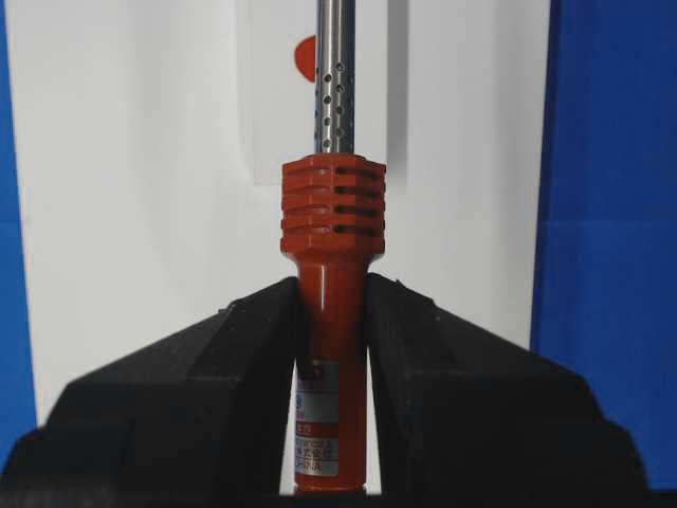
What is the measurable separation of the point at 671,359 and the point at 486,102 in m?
0.159

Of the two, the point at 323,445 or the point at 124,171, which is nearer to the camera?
the point at 323,445

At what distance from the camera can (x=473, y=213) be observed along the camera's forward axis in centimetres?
31.0

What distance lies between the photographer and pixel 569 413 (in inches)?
3.11

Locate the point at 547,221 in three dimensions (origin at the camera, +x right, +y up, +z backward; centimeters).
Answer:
(9.9, 2.0, -32.0)

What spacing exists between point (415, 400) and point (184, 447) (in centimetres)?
2.7

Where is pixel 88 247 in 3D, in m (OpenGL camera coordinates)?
(-0.105, 0.007, -0.293)

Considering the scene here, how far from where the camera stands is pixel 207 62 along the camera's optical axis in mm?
285

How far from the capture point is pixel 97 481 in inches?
2.64

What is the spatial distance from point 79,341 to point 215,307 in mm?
60

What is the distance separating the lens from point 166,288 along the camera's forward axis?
30.0 centimetres

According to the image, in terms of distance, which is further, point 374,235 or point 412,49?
point 412,49

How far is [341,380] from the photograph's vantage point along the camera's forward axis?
0.153 metres

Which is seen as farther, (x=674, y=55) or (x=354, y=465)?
(x=674, y=55)

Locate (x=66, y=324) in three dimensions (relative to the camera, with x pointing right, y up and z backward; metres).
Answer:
(-0.116, -0.026, -0.298)

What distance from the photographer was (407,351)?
96mm

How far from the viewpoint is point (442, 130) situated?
0.989ft

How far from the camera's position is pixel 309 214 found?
154 mm

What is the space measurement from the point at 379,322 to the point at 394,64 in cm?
18.9

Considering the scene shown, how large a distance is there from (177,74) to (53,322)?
119mm

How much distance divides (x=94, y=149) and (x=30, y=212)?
0.038 meters
